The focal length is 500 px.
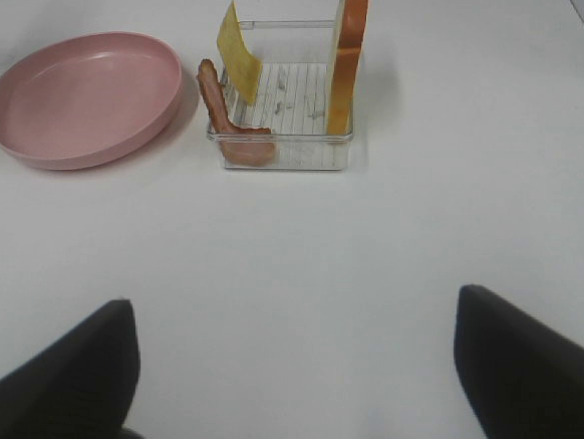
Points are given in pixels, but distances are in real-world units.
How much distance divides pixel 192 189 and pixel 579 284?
0.33 meters

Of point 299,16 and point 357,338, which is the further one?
point 299,16

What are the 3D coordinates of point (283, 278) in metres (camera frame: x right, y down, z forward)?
(-0.007, 0.047, 0.405)

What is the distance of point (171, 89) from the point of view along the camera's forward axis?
541 mm

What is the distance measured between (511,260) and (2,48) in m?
0.64

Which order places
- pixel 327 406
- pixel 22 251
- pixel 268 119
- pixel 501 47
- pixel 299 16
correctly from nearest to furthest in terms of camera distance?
pixel 327 406 → pixel 22 251 → pixel 268 119 → pixel 501 47 → pixel 299 16

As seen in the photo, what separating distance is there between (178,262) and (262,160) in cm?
12.4

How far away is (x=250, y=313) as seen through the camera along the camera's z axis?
0.39 m

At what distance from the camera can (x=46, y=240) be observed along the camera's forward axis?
1.453 feet

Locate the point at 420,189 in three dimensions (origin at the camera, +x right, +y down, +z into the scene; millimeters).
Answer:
(117, -27, 455)

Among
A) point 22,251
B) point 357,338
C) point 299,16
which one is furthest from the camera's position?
point 299,16

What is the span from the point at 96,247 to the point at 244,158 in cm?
15.2

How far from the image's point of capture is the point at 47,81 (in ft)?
1.87

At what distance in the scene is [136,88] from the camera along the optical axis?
558mm

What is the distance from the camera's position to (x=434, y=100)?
53.0 centimetres

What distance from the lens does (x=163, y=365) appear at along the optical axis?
367mm

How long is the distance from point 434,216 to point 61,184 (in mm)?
350

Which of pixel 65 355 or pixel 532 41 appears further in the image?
pixel 532 41

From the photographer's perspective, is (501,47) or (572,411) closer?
(572,411)

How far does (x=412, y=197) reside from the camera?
1.477 feet

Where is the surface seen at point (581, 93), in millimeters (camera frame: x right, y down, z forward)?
(300, -130, 523)

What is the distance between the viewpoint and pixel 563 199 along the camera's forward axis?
439 millimetres

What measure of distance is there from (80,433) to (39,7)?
2.493 ft
